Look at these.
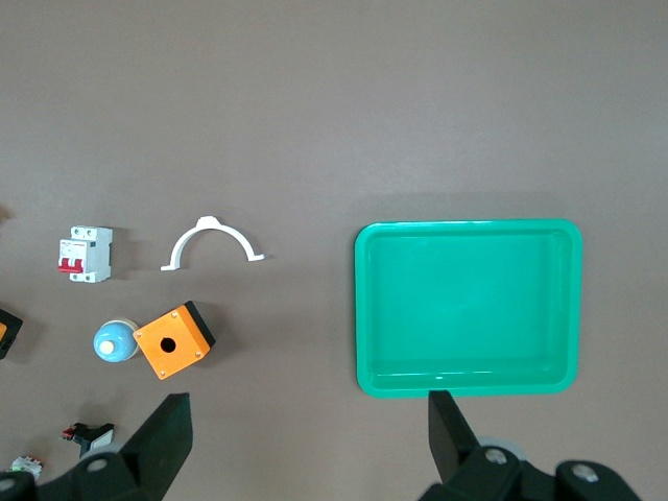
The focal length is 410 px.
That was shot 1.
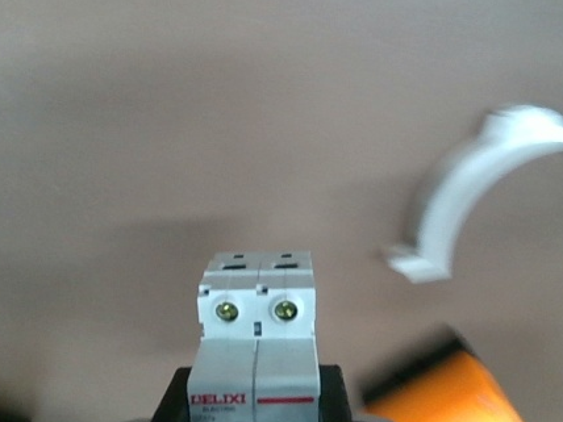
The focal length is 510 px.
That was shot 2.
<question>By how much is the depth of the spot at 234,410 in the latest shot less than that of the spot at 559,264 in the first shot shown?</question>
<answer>466 mm.</answer>
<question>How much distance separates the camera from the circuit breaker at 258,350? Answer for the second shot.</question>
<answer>~150 mm.</answer>
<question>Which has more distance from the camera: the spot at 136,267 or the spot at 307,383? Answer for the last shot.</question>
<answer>The spot at 136,267.</answer>
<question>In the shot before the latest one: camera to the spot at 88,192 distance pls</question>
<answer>~596 mm.</answer>
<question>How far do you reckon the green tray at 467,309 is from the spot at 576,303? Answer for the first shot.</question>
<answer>~154 mm.</answer>
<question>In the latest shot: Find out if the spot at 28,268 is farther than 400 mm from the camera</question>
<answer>No.</answer>
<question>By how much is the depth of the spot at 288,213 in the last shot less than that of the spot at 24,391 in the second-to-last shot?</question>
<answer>355 mm.</answer>
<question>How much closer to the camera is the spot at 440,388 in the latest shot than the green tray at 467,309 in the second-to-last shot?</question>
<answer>347 mm.</answer>
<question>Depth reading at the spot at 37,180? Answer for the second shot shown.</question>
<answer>~260 mm.</answer>
